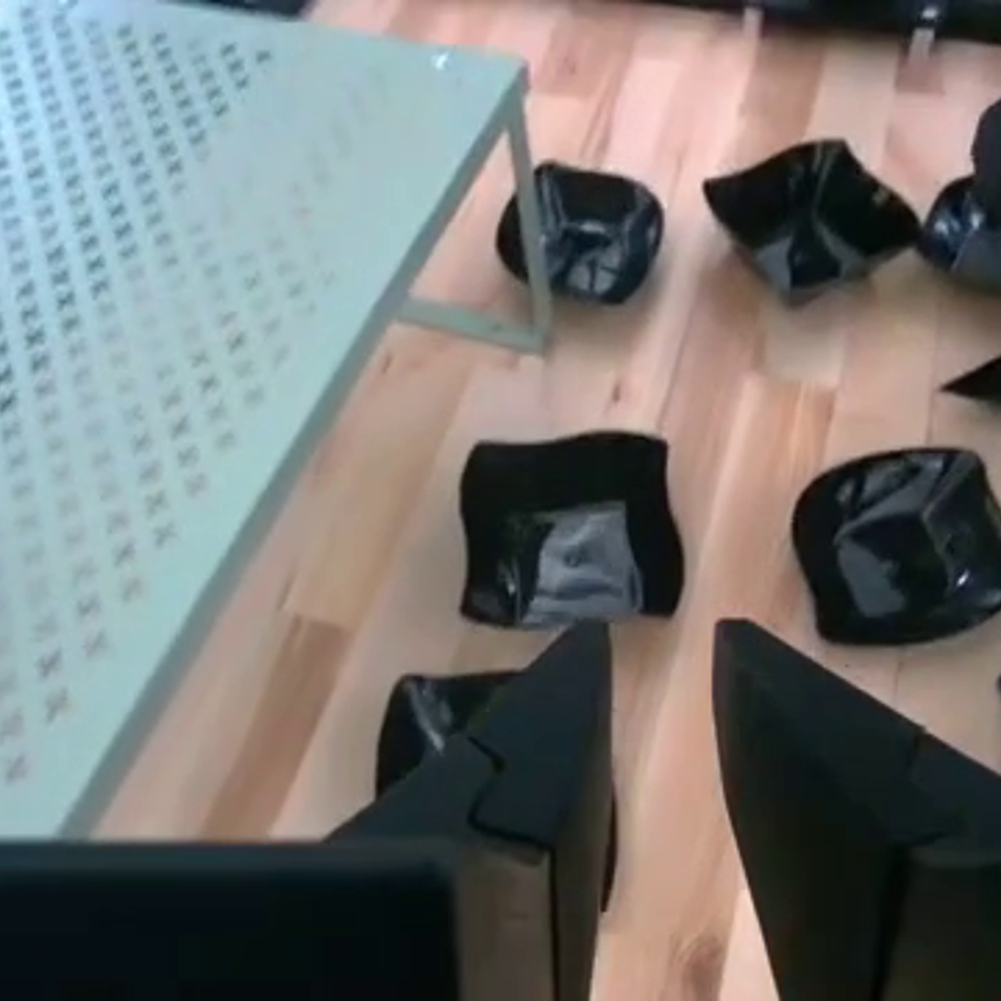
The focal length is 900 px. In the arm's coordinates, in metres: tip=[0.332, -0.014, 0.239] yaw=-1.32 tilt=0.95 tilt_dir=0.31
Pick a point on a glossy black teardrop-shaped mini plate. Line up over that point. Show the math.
Glossy black teardrop-shaped mini plate: at (907, 554)
Spot straight below the gripper: (674, 959)
Gap right in the image ≈ 0.103 m
Gap up in the image ≈ 0.145 m
Image right, in the arm's axes = (cos(yaw), sin(yaw)) = (cos(-1.32), sin(-1.32)) = (0.248, -0.969)
Image up, in the arm's axes = (-sin(yaw), cos(yaw)) = (0.969, 0.248)
Move = gap right × image right + gap up × image up = 0.103 × (0.248, -0.969) + 0.145 × (0.969, 0.248) = (0.166, -0.064) m
Target = tip + move = (0.332, -0.014) + (0.166, -0.064) = (0.498, -0.078) m
Distance to move = √(0.166² + (-0.064)²) = 0.178 m
Lined up before the move (within 0.02 m)? 0.178 ≥ 0.02, so no
